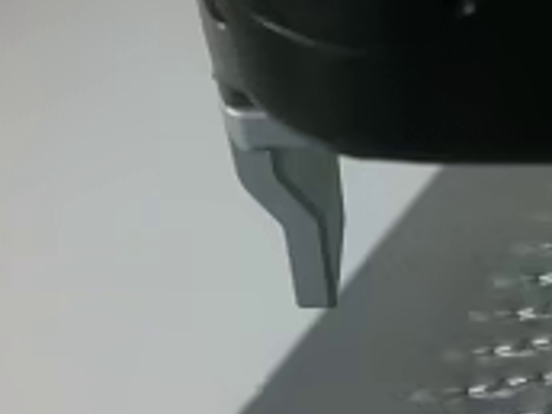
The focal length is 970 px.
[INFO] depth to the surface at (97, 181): 40.0 cm.
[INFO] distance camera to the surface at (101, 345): 34.9 cm.
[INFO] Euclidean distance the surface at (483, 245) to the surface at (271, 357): 9.6 cm.
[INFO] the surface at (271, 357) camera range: 34.4 cm.
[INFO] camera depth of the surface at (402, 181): 39.9 cm.
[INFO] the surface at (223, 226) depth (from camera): 38.6 cm.
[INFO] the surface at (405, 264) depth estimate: 36.9 cm.
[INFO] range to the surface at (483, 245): 37.6 cm.
